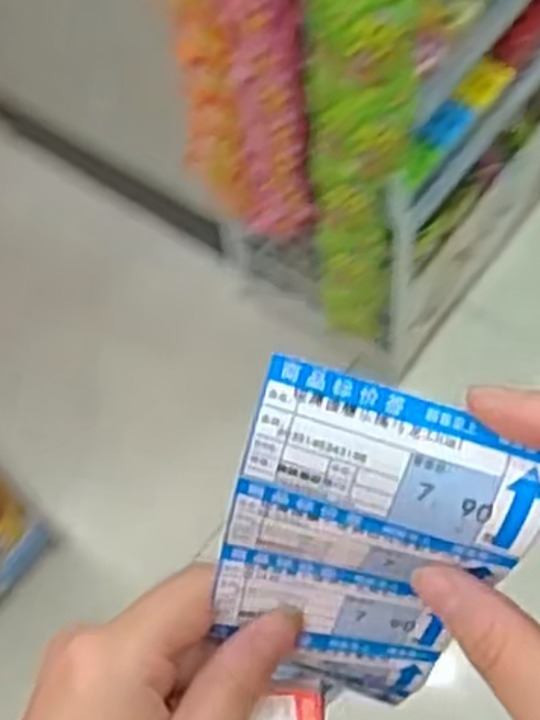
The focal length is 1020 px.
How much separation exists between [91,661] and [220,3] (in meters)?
0.929

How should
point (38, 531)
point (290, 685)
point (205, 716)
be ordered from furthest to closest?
point (38, 531)
point (290, 685)
point (205, 716)

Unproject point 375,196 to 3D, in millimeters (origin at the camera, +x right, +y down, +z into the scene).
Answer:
(126, -193, 1239)

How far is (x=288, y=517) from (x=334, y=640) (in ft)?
0.236

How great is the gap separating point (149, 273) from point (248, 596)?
4.870ft

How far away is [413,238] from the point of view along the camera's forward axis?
133.9 cm

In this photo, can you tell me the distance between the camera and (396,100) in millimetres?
1049

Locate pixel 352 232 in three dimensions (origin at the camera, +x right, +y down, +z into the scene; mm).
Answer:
(106, -160, 1324)

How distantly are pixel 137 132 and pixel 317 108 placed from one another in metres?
0.743

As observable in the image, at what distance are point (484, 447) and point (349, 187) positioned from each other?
1007 mm

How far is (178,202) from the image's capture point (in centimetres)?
187.1

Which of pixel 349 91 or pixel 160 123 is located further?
pixel 160 123

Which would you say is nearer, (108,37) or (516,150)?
(516,150)

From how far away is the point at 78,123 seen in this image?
5.910 feet

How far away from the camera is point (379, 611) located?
322mm

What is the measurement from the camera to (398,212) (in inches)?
49.83

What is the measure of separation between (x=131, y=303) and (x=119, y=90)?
0.355 metres

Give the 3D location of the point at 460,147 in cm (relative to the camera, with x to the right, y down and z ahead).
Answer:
(24.2, -26.7, 132.2)

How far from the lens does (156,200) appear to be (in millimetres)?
1875

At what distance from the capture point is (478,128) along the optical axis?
1.342 m

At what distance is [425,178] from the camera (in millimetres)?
1278

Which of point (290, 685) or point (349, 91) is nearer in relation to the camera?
point (290, 685)

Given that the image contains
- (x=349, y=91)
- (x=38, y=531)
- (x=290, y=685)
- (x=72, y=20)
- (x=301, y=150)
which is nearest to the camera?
(x=290, y=685)
